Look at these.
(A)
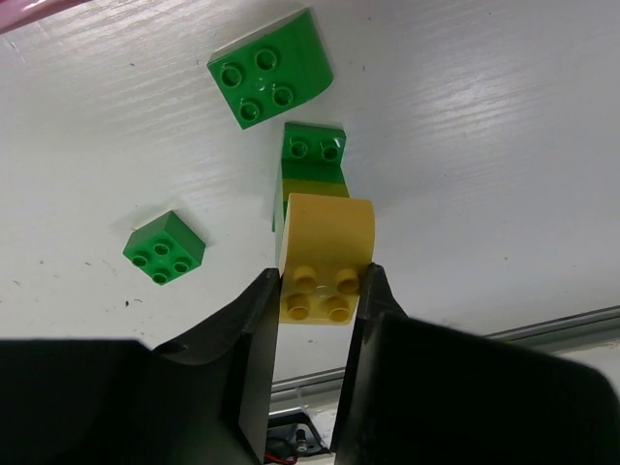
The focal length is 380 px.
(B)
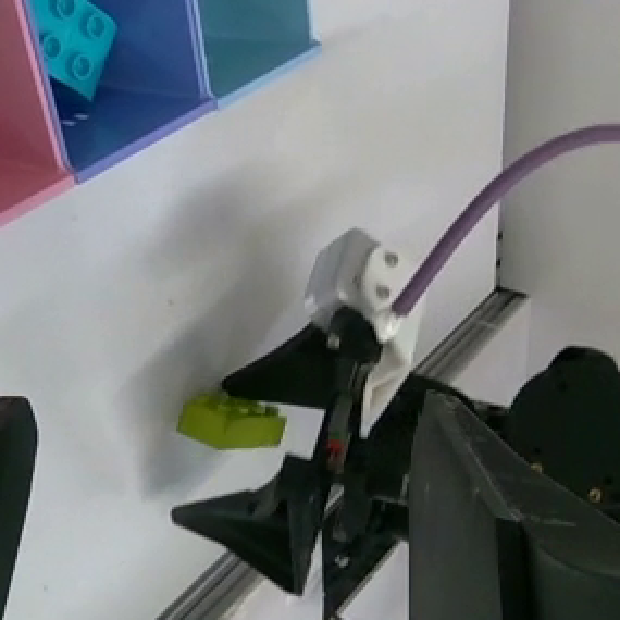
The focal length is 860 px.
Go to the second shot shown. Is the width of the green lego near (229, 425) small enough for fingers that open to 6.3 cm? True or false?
True
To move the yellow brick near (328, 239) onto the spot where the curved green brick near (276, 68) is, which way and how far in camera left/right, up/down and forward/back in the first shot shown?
2.0 cm left, then 7.1 cm up, then 1.9 cm forward
